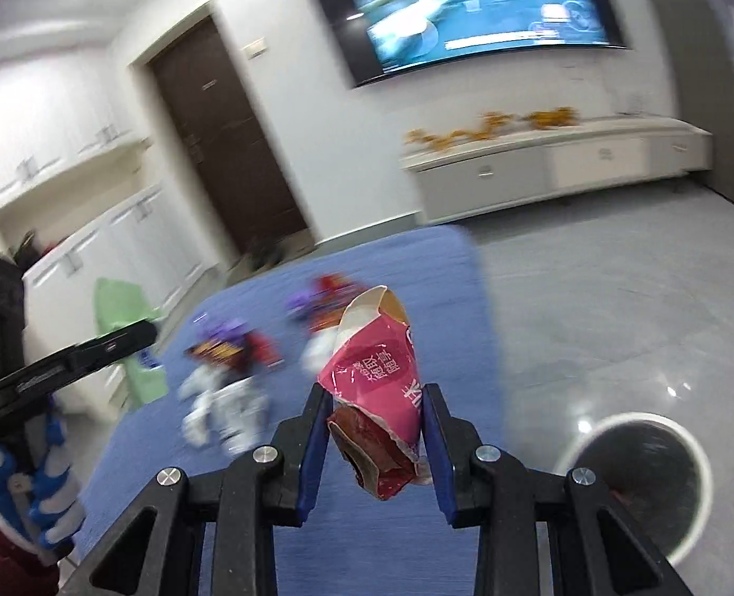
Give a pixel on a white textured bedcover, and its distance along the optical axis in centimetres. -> No white textured bedcover in view
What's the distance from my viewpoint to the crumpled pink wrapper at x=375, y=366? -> 11.0 centimetres
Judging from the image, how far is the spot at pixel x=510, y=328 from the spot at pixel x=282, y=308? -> 70.8 centimetres
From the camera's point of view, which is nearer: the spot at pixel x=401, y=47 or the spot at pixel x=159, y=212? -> The spot at pixel x=401, y=47
